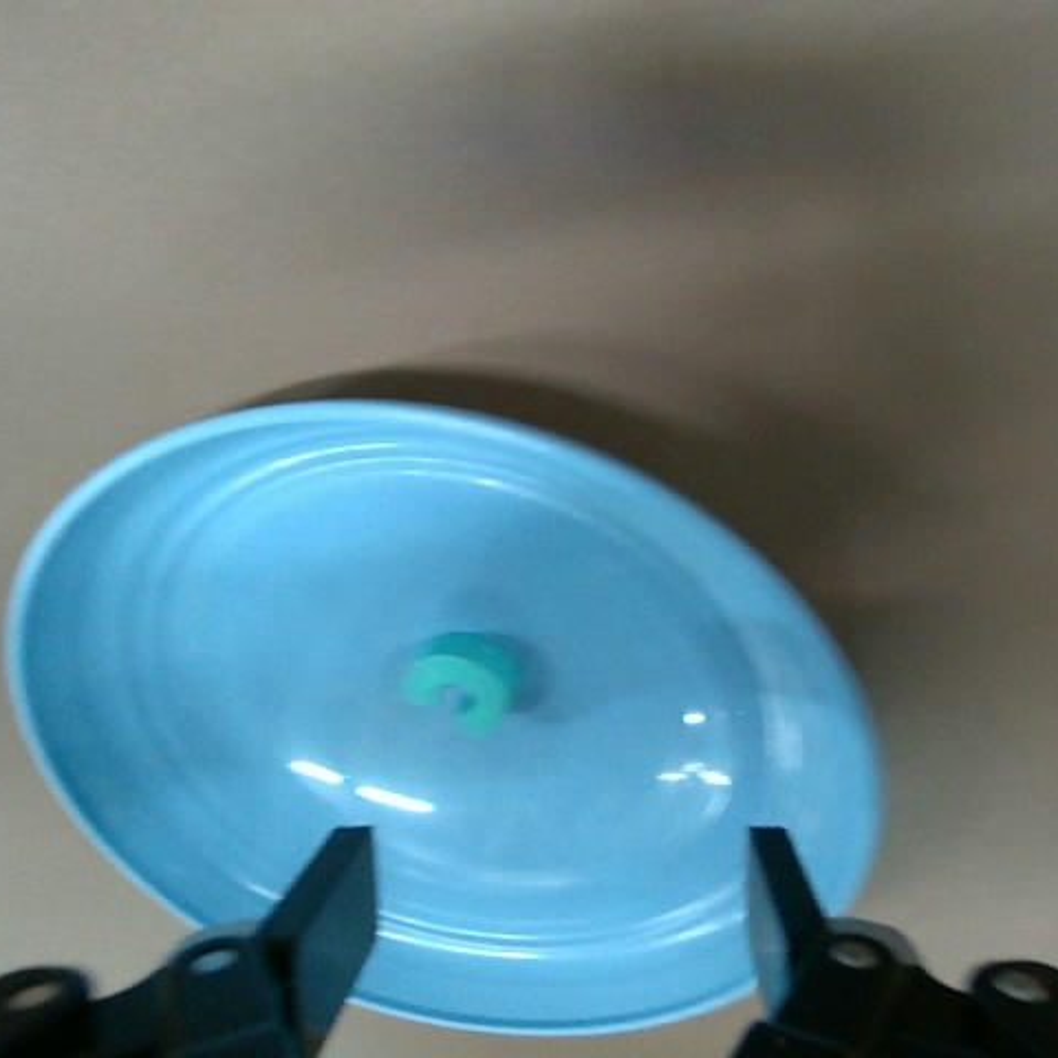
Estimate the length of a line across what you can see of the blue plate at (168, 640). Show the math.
Actual span ≈ 18.7 cm
Opposite edges: (45, 522), (848, 907)
Span in pixels = √((848 − 45)² + (907 − 522)²) = 891 px
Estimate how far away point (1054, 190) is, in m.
0.137
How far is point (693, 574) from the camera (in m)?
0.170
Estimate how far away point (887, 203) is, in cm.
14.1
